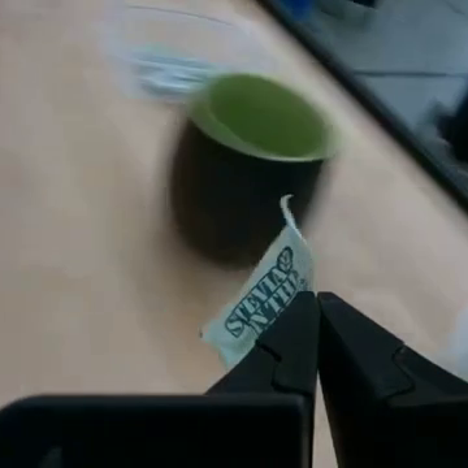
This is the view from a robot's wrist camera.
**Would the pale green packet seen at x=280, y=278 need a longer hook than the mug to pull it in to the camera?
Options: no | yes**
no

**Which of the mug or the pale green packet seen at x=280, y=278 would a wiper moving upward from the image's bottom border reach sooner?
Options: the pale green packet | the mug**
the pale green packet

**Trimming the image from the top edge downward, which of the pale green packet seen at x=280, y=278 or the mug stays visible longer?
Options: the pale green packet | the mug**
the pale green packet

